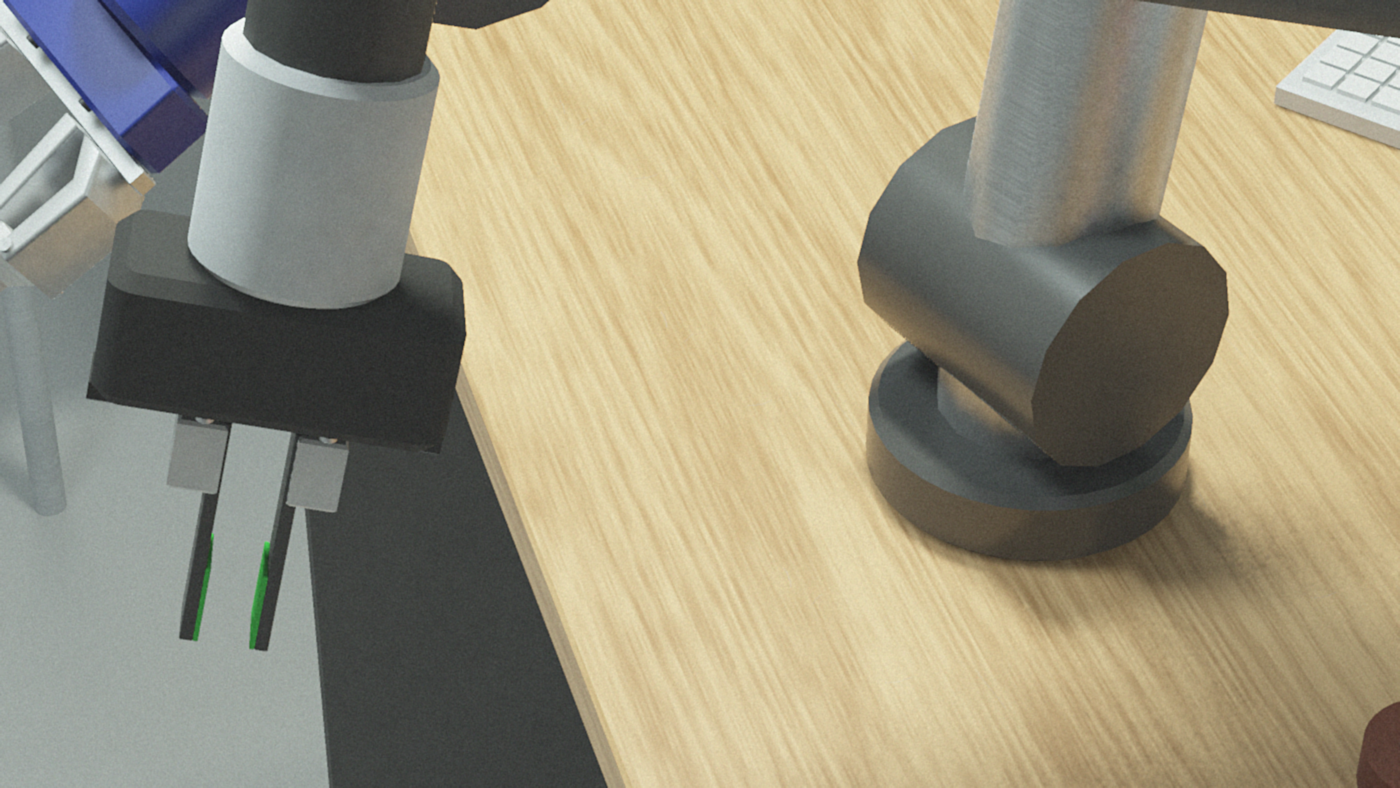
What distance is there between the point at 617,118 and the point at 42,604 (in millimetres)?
1181

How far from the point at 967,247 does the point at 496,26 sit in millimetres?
451

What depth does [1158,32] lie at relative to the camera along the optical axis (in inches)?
47.87

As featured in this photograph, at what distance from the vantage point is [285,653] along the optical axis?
101.24 inches

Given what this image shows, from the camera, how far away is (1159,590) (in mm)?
1315

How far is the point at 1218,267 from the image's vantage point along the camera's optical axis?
128.8 centimetres

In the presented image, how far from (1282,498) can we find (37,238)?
0.62 m

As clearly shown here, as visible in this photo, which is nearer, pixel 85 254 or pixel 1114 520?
pixel 85 254

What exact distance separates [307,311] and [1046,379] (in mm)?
476

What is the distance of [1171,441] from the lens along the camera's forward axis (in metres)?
1.34

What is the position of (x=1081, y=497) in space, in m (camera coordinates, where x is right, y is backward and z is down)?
(0.157, -1.308, 0.043)

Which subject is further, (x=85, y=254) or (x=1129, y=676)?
(x=1129, y=676)

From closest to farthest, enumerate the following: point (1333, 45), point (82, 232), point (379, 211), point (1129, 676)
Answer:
point (379, 211) < point (82, 232) < point (1129, 676) < point (1333, 45)

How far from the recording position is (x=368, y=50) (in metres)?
0.82

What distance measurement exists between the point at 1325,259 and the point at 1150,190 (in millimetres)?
265

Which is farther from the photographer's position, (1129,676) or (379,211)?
(1129,676)

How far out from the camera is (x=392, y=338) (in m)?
0.85

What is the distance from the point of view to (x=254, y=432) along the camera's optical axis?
2.80m

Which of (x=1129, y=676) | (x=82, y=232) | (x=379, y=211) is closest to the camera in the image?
(x=379, y=211)

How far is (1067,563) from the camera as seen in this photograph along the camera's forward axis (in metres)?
1.33

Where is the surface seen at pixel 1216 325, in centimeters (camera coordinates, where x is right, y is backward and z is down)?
(21.3, -130.9, -2.8)

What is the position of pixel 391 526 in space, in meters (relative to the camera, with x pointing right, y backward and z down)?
(-0.205, -2.105, 0.088)

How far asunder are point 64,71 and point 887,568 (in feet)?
1.58
